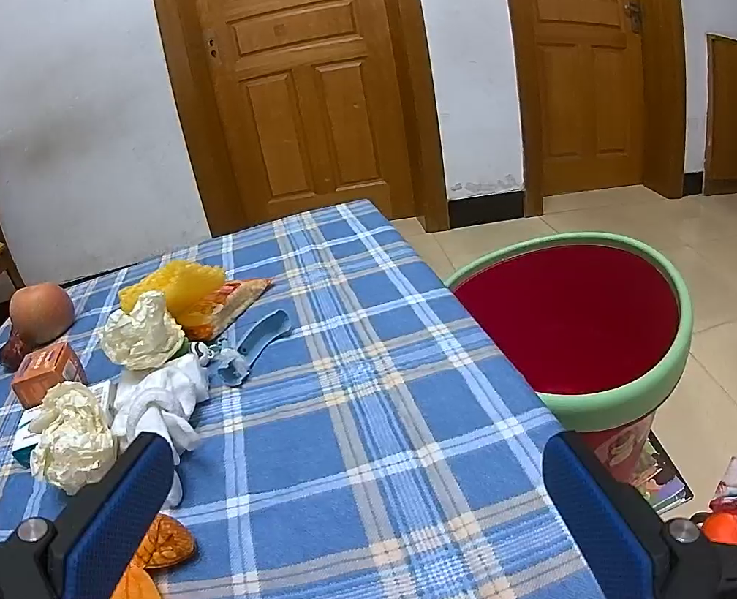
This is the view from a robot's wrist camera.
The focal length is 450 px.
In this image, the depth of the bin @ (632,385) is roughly 11 inches.
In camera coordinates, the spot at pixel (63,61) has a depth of 51 inches.
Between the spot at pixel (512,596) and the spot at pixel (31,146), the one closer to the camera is the spot at pixel (512,596).
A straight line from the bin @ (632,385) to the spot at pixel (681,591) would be 10 inches long.
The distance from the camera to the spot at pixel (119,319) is 10 inches.
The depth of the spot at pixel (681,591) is 2 inches.
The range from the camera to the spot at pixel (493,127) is 67 inches.
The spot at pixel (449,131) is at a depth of 66 inches.
